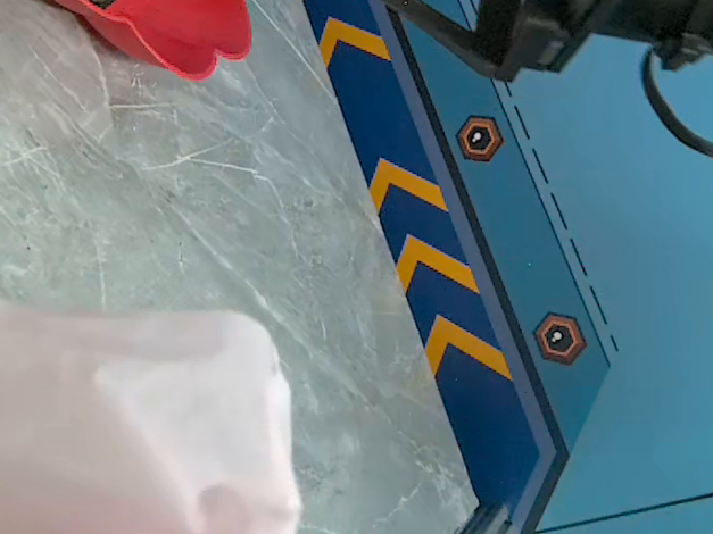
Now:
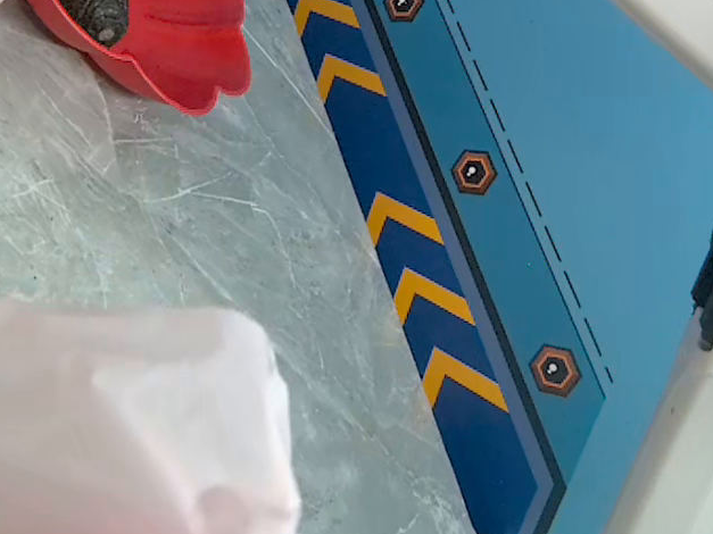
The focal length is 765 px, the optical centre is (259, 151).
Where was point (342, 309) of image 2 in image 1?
[345, 277]
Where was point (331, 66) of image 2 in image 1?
[334, 29]
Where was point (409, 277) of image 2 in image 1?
[413, 244]
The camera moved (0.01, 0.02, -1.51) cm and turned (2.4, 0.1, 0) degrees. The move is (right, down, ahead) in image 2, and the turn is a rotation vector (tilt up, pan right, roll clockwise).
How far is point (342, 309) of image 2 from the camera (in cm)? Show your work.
In image 1: (345, 277)
Lens distortion: small, but non-square pixels can throw off triangulation
Depth ≈ 65.0 cm
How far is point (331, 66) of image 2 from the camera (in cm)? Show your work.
In image 1: (334, 29)
Lens distortion: small, but non-square pixels can throw off triangulation
Depth ≈ 87.3 cm
